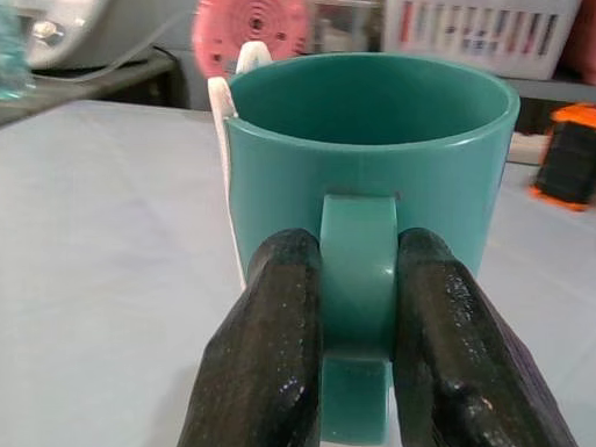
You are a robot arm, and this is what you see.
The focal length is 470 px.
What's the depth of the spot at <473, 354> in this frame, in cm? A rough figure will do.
6 cm.
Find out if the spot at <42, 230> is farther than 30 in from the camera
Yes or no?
No.
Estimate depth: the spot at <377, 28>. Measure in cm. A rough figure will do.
60 cm.
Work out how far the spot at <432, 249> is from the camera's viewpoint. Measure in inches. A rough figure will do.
3 in.
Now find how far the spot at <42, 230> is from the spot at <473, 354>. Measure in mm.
357 mm.
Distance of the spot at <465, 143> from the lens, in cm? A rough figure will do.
10 cm.
